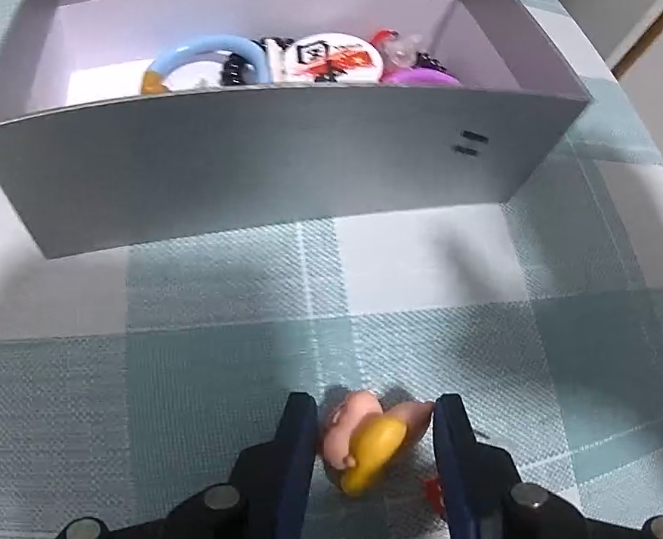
Prompt: At what distance from the camera does point 651,159 appear? Tell me briefly.
Response: Maybe 22.6 cm.

Prompt: Depth of the checked tablecloth @ 71,385 from the viewer? Tell me briefly.
Response: About 12.0 cm from the camera.

Prompt: Which is the more faraway one, point 287,326 or point 56,189? Tell me briefly.
Response: It's point 287,326.

Prompt: Looking at this photo, what's the depth of point 545,271? Tell me briefly.
Response: It's about 17.2 cm away.

